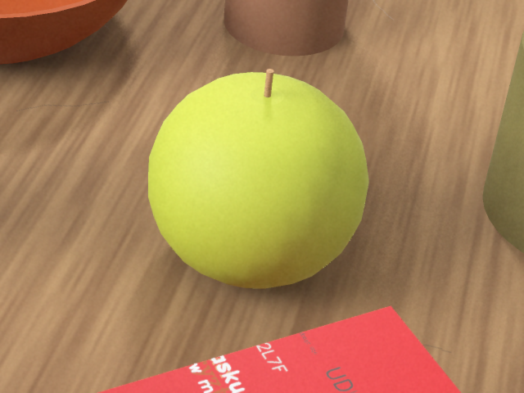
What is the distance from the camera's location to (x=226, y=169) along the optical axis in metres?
0.421

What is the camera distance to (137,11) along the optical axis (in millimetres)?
619

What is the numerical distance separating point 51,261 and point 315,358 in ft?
0.475

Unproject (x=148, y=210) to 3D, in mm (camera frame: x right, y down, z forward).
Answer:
(-45, 6, 498)

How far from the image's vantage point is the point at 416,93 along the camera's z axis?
0.584 metres

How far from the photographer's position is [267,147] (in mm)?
422

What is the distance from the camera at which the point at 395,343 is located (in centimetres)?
36.9

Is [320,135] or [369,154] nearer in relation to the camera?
[320,135]

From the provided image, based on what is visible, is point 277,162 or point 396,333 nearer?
point 396,333

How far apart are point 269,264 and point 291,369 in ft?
0.261

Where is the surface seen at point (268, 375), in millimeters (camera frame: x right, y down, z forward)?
(2, 50, 354)

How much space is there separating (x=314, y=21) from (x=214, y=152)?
0.607 feet

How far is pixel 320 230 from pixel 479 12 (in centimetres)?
26.1

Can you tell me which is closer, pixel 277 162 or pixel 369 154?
pixel 277 162

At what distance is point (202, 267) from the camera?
44.3 cm

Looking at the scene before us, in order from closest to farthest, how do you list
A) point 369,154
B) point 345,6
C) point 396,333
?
point 396,333
point 369,154
point 345,6

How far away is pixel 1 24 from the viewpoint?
51.6cm

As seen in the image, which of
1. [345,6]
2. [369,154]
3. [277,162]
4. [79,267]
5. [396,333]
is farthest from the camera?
[345,6]

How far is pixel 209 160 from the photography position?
424 mm

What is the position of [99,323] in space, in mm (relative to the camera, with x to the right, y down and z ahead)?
(-58, 45, 446)

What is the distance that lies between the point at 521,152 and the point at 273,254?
116 millimetres

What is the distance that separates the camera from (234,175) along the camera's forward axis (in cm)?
42.0
